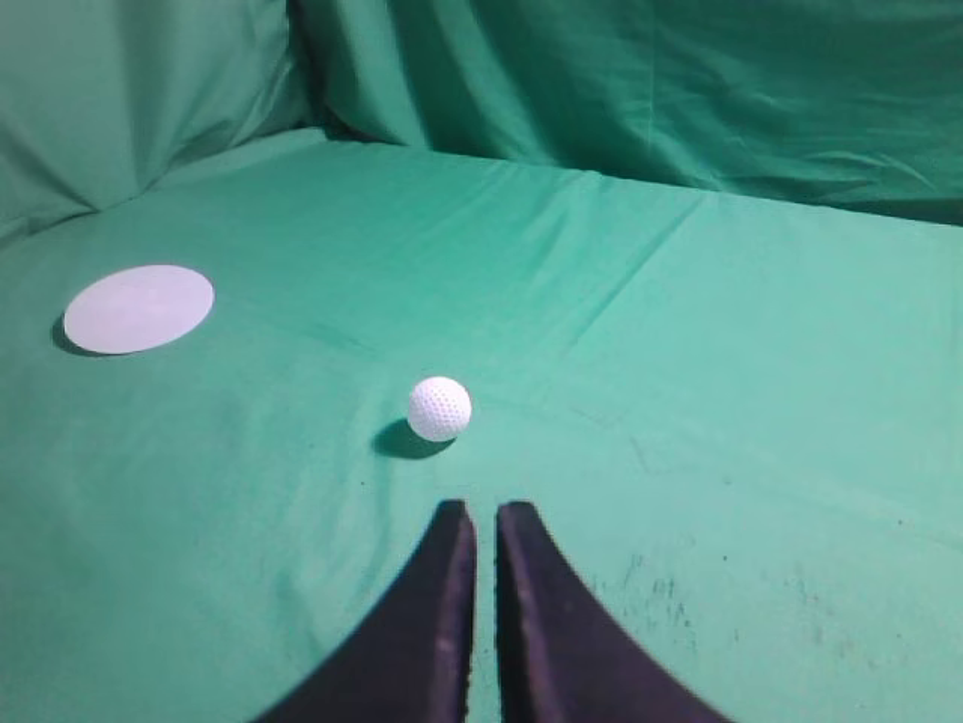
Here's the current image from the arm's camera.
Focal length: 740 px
[request] Going by the picture, should the round white plate at [142, 308] be shifted left or right to make it more off-centre?
[reply] left
[request] If a pan meant to centre the round white plate at [142, 308] went the wrong way, which edge of the view would the round white plate at [142, 308] drift toward, left or right?
[reply] left
